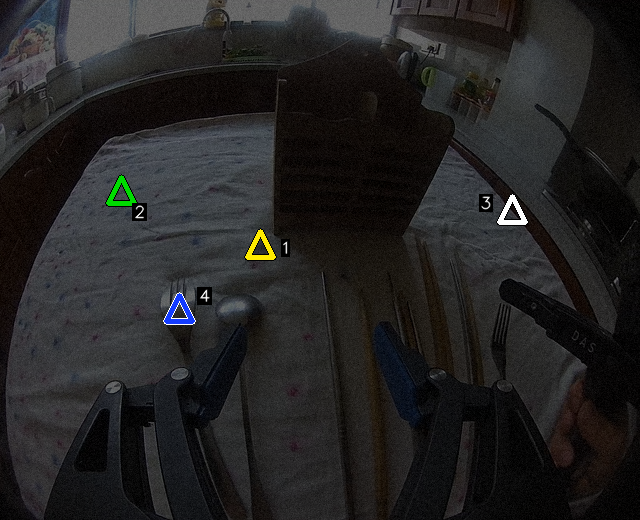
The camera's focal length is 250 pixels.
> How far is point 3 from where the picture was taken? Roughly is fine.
39cm
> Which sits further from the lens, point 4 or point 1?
Point 1
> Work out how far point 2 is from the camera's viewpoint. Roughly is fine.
25cm
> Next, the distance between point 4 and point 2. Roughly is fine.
22cm
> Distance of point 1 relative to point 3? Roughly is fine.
52cm
